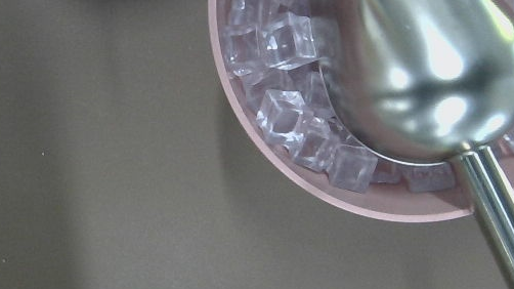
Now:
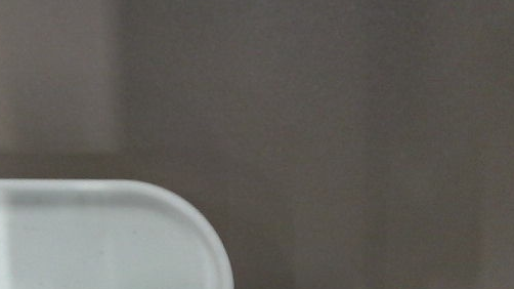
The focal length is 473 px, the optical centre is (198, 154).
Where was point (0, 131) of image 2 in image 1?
out of view
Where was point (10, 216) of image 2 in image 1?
out of view
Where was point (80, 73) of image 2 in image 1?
out of view
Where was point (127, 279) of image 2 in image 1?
out of view
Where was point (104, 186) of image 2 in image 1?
out of view
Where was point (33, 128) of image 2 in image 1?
out of view
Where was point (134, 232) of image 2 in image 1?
out of view
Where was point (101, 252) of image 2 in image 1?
out of view
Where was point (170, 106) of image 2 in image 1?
out of view
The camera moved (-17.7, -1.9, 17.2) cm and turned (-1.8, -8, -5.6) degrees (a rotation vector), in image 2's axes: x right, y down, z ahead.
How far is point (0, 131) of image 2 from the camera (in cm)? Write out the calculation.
Match in image 1: out of view, so can't triangulate
Depth ≈ 16.4 cm
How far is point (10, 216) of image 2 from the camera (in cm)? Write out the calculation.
Match in image 1: out of view, so can't triangulate
Depth ≈ 16.6 cm
